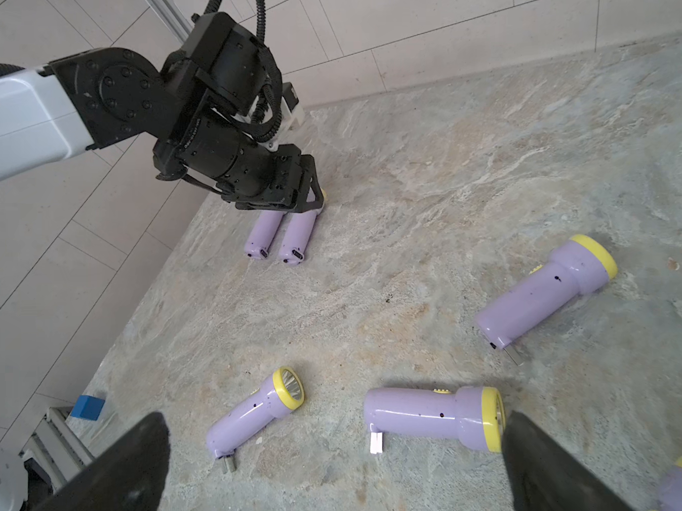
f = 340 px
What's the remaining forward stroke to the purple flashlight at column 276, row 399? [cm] 20.1 cm.
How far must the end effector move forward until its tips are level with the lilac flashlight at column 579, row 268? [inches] 7.7 in.
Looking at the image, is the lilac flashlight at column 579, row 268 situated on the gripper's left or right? Right.
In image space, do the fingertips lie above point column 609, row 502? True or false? True.
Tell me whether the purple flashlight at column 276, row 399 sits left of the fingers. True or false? True.
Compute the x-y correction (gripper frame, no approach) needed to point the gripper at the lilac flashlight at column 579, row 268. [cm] Right by 21.8 cm and down by 7.2 cm.
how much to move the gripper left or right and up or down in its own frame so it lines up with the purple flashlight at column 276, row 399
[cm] Left by 6.3 cm and down by 23.7 cm.
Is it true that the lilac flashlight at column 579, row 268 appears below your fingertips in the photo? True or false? False.
